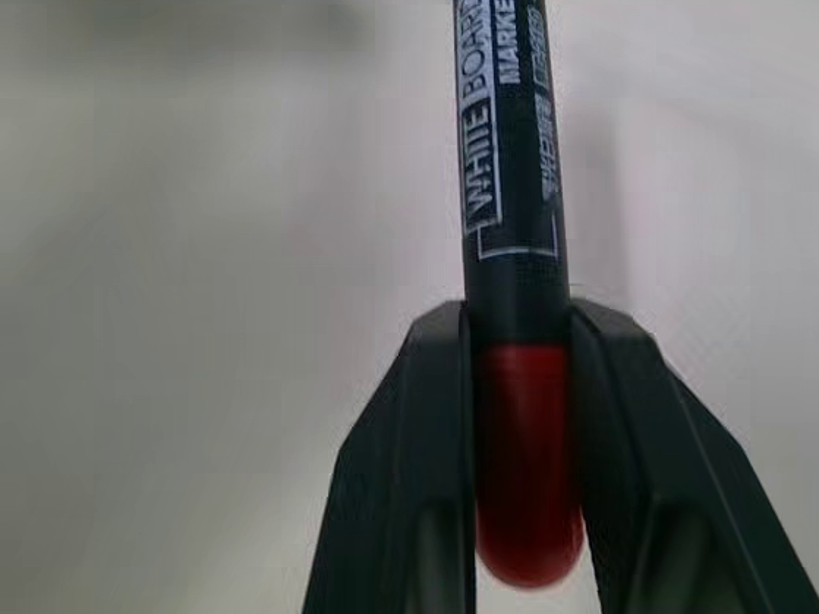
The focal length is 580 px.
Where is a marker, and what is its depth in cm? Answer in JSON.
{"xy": [529, 529], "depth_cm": 7.9}
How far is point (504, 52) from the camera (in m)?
0.09
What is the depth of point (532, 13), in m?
0.10
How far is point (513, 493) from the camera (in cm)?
7.9
